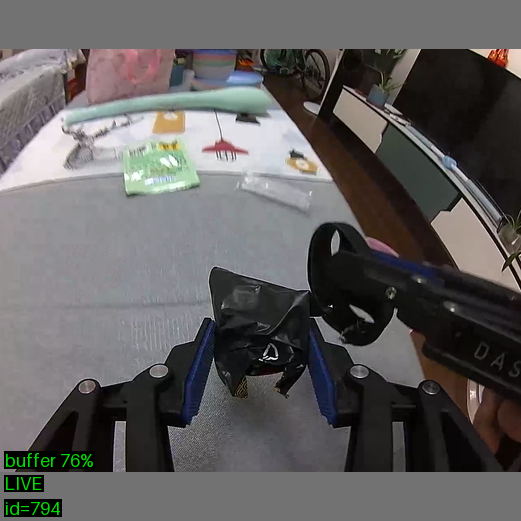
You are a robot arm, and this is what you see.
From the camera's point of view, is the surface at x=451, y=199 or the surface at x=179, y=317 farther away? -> The surface at x=451, y=199.
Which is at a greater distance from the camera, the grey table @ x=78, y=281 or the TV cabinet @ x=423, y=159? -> The TV cabinet.
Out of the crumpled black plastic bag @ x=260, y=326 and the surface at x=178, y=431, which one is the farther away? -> The surface at x=178, y=431.
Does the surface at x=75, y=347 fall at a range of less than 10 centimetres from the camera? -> No.
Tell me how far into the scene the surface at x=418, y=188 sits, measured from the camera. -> 100.6 centimetres.
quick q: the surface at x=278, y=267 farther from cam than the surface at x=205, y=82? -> No.
